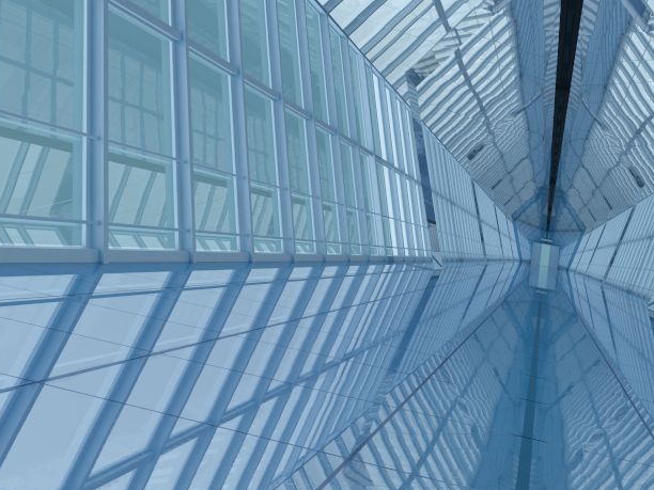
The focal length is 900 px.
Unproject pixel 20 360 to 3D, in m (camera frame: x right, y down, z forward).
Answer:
(-1.04, 0.36, 3.49)

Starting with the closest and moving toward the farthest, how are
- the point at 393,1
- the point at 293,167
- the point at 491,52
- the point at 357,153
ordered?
the point at 393,1
the point at 491,52
the point at 357,153
the point at 293,167

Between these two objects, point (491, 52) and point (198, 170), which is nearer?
point (491, 52)

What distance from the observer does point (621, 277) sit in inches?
1542

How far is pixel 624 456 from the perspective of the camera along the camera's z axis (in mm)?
3802

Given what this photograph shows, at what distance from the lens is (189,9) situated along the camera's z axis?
33.3 m

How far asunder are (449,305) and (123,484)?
8238 millimetres

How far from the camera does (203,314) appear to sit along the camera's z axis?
5716mm

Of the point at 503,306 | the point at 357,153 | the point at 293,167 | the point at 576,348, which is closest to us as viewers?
the point at 576,348

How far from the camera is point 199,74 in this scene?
3136cm

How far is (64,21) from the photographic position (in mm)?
36736

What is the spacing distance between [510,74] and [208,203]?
14.1 meters

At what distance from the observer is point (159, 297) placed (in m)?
6.17

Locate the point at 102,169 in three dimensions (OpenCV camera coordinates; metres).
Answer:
(-1.85, -0.61, 7.82)

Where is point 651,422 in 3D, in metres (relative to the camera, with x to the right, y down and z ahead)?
(1.53, 0.79, 4.78)

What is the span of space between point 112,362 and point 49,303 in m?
1.37

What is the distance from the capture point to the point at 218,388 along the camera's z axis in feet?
12.0

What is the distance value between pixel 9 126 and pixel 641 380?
34185 millimetres

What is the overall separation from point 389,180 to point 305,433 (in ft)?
62.2

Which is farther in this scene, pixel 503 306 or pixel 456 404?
pixel 503 306

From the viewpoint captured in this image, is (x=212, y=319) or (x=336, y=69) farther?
(x=336, y=69)

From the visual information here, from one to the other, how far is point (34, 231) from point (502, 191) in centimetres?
3163

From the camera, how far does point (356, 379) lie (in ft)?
14.5
